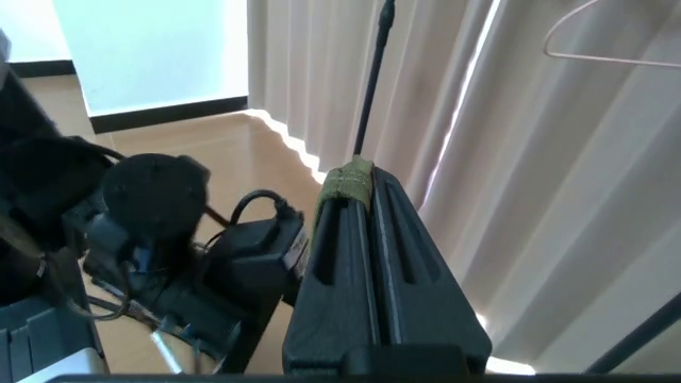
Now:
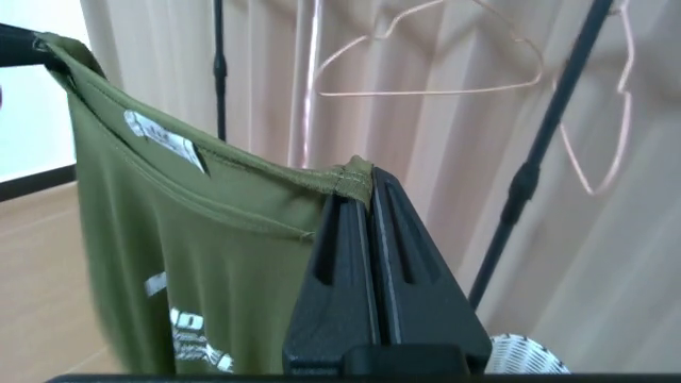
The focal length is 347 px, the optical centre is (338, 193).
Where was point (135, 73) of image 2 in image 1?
[294, 18]
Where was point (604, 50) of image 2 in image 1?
out of view
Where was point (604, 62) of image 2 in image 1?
out of view
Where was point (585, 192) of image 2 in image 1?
out of view
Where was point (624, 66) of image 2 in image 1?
out of view
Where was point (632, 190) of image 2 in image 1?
out of view
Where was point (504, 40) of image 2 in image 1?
out of view
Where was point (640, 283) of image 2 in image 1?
out of view
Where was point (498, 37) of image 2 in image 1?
out of view
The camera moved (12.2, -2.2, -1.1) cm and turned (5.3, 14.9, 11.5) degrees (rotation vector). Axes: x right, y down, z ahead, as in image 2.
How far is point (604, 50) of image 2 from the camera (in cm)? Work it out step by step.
Same point in image 1: out of view, so can't triangulate
Depth ≈ 52.8 cm
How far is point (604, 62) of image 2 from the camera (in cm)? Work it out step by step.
Same point in image 1: out of view, so can't triangulate
Depth ≈ 53.3 cm
